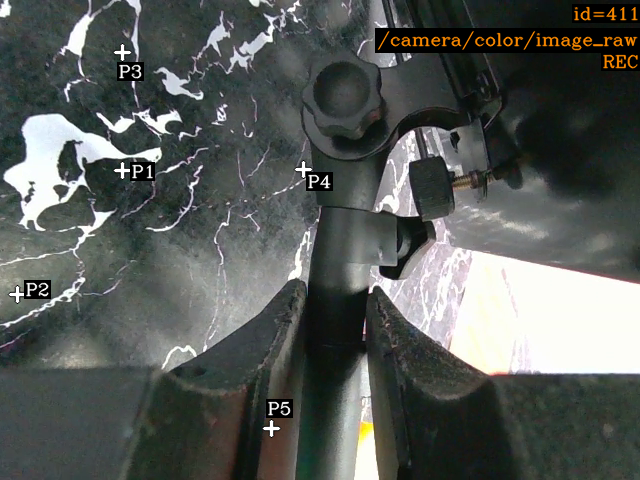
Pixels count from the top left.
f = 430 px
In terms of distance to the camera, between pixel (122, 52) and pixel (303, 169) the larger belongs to pixel (303, 169).
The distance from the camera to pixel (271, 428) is 0.08 metres.
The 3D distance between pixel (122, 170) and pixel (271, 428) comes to 0.13 metres.
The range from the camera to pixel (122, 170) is 0.17 metres.
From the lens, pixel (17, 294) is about 0.14 metres away.
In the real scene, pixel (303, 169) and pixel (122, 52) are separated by 0.11 metres, point to point.
